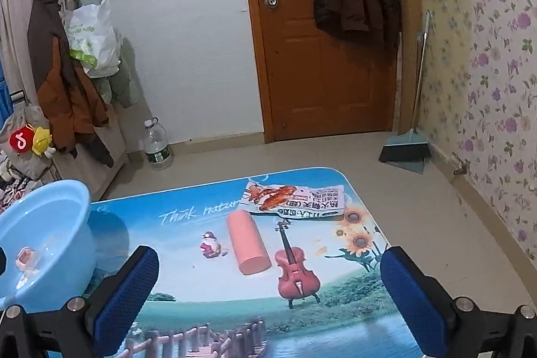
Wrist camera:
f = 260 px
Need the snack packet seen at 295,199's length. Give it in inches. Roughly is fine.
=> ~6 inches
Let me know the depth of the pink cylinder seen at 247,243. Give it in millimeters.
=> ~298 millimeters
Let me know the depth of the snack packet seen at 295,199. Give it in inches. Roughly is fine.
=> ~15 inches
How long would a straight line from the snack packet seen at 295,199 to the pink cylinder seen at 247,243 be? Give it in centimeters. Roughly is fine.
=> ~12 centimeters
